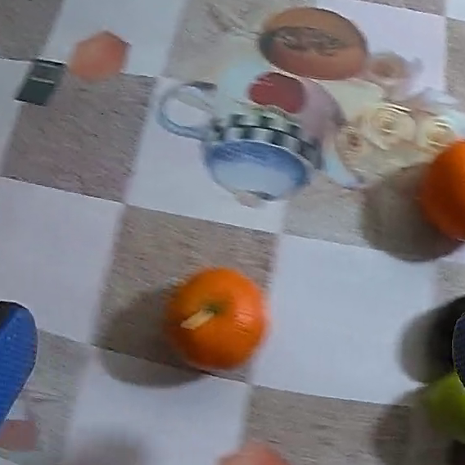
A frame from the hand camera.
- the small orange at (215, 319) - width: 35 mm
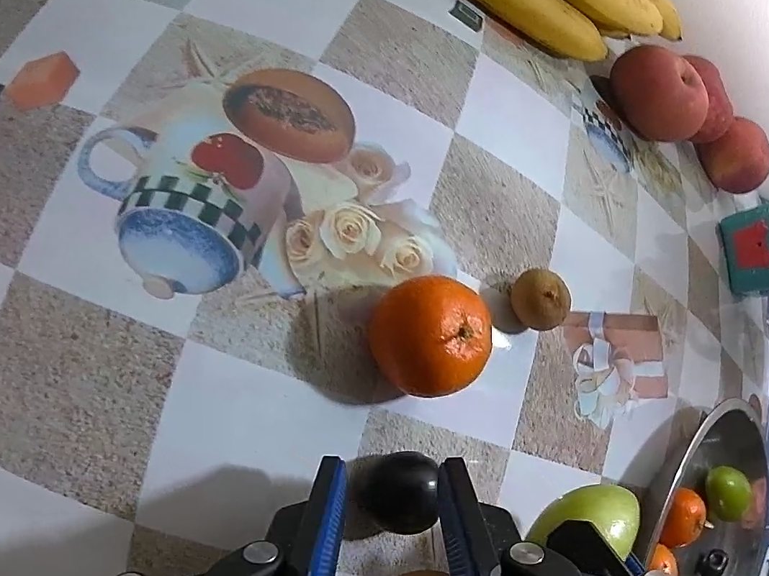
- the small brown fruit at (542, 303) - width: 25 mm
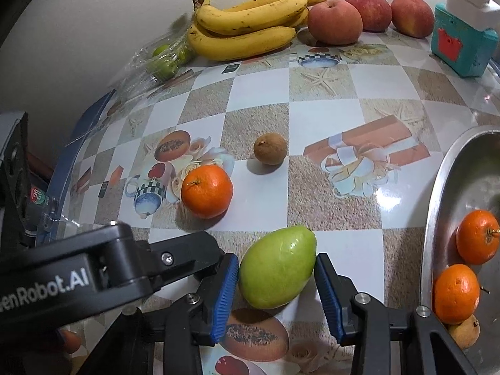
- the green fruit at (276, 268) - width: 52 mm
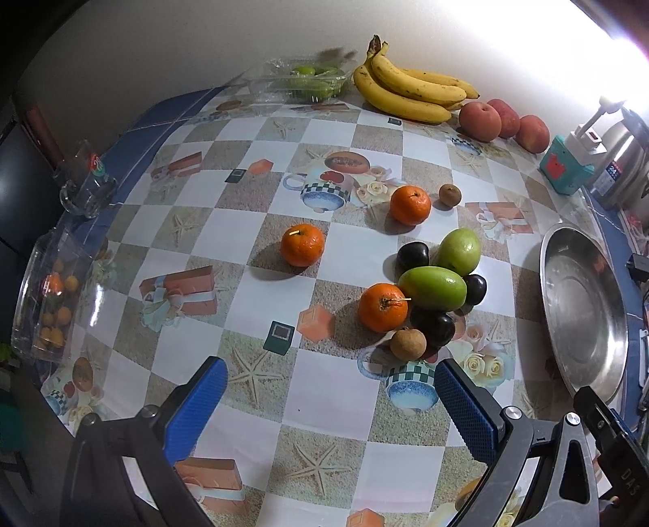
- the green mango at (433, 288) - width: 33 mm
